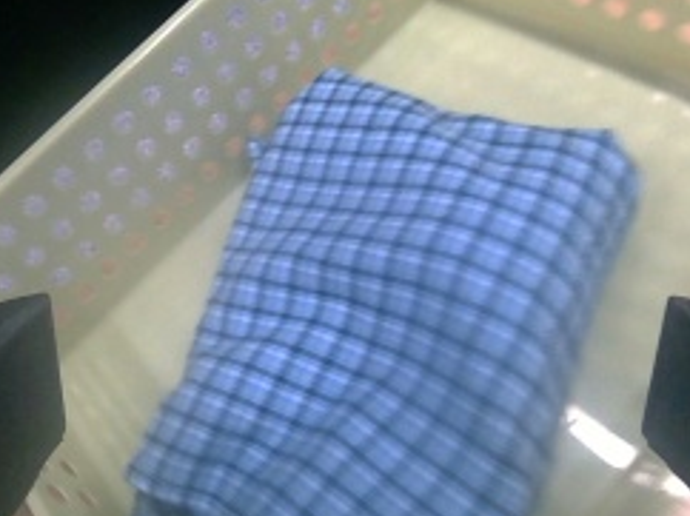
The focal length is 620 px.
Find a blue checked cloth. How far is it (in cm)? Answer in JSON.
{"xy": [340, 466], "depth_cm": 18.0}
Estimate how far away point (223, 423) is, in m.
0.196
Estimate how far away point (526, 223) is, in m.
0.177
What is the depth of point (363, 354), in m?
0.195
